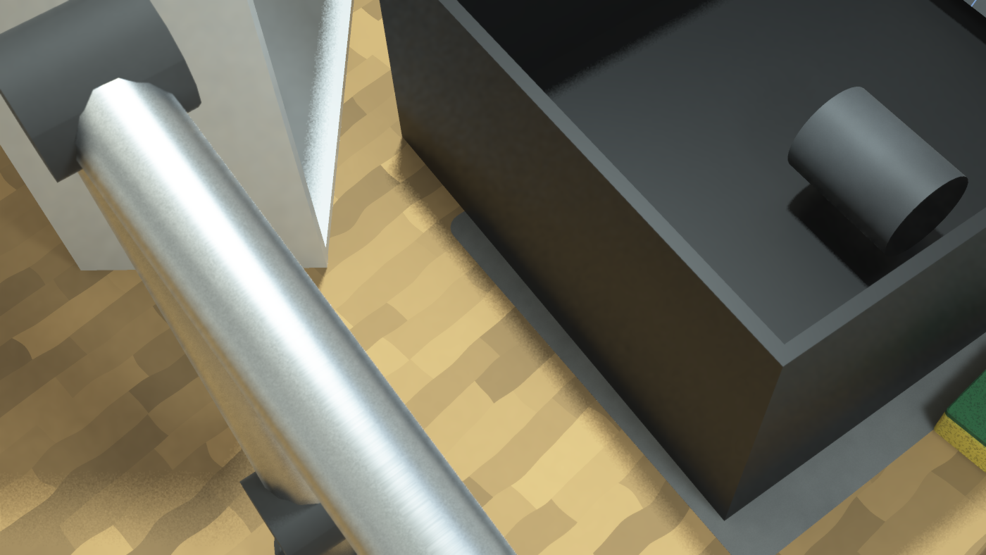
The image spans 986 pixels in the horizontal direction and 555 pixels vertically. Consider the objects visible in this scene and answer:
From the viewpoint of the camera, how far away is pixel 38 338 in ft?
2.792

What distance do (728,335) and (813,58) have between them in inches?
17.33

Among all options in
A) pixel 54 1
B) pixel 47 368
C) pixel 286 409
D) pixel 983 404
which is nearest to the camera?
pixel 286 409

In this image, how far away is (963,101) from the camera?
932 mm

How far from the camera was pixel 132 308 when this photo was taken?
2.827ft

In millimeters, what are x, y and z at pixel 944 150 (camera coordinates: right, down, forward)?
(355, -100, 906)

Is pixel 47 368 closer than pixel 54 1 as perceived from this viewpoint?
No

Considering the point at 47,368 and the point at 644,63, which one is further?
the point at 644,63

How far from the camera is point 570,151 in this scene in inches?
25.94

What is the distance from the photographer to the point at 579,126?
93.3 cm

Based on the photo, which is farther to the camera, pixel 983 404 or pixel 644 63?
pixel 644 63

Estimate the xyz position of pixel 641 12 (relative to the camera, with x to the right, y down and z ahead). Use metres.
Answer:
(0.128, -0.230, 0.997)

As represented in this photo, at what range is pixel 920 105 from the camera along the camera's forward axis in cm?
93.1

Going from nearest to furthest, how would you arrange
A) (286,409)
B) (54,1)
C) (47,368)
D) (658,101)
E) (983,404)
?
(286,409) → (54,1) → (983,404) → (47,368) → (658,101)

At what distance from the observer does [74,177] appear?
2.559 ft

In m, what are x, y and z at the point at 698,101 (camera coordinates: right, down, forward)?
(0.168, -0.144, 0.942)

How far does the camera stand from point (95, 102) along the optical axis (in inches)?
17.50

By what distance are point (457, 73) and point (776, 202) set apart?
28.7 centimetres

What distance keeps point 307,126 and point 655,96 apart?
28.6 centimetres

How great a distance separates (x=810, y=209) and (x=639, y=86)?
177mm

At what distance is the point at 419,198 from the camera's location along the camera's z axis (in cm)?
90.5

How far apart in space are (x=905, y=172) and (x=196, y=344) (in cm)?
49.1

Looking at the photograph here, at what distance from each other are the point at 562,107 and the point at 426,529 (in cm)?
59.3
